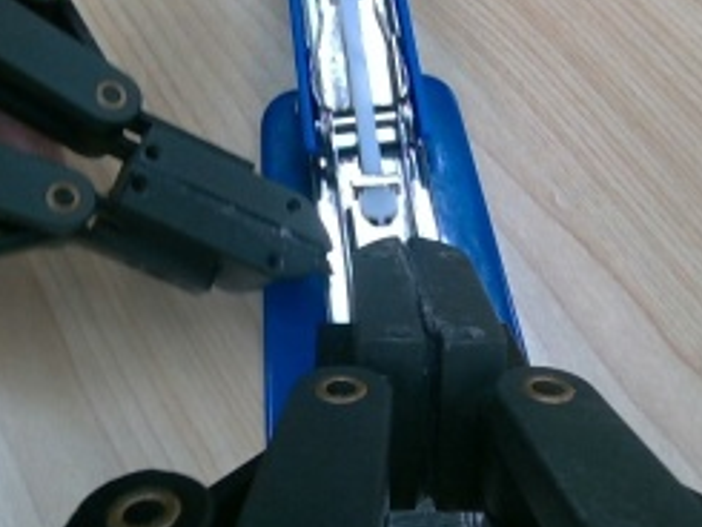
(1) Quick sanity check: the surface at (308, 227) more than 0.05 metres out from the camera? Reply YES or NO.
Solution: YES.
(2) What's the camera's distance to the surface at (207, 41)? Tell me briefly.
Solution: Depth: 0.172 metres.
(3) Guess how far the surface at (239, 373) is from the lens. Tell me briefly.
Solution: Estimated at 0.142 metres.
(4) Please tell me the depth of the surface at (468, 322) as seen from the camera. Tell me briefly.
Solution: 0.075 metres, roughly.
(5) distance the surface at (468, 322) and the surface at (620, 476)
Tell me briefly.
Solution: Close to 0.025 metres.
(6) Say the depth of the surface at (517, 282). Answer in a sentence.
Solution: The surface at (517, 282) sits about 0.146 metres away.
